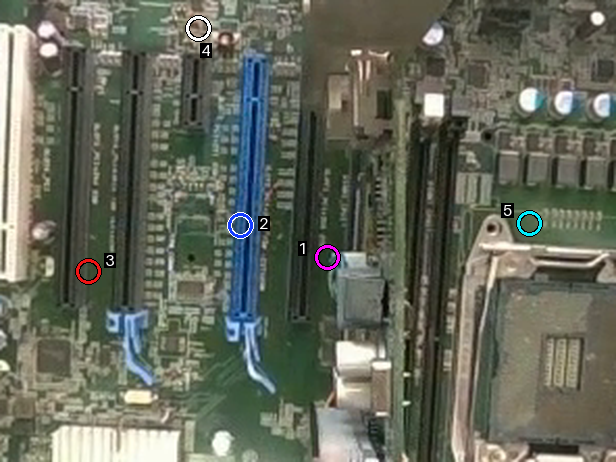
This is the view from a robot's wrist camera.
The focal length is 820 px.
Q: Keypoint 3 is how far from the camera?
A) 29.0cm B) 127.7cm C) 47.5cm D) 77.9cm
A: A
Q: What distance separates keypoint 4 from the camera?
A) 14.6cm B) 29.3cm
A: B
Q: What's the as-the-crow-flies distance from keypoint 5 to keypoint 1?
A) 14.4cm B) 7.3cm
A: B
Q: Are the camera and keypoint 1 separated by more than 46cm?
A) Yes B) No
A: B
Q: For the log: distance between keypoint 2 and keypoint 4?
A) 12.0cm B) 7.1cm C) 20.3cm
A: B
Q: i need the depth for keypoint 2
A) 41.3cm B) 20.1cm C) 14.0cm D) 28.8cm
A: D
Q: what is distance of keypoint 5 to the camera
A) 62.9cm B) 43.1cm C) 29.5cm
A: C
